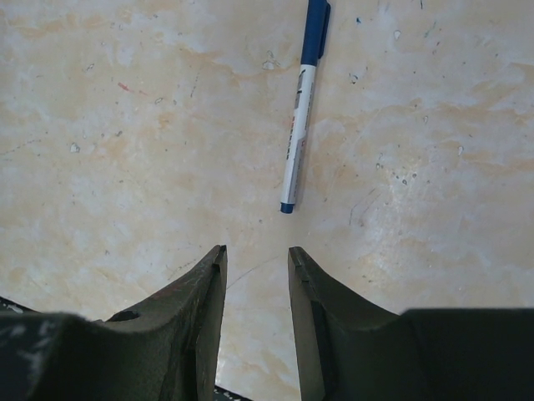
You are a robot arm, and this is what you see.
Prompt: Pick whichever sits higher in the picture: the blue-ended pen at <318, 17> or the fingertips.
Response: the blue-ended pen at <318, 17>

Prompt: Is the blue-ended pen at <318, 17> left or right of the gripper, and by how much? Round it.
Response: right by 0.04 m

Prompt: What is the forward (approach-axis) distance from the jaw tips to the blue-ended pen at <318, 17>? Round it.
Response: 0.14 m

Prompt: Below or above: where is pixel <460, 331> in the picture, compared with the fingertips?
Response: below

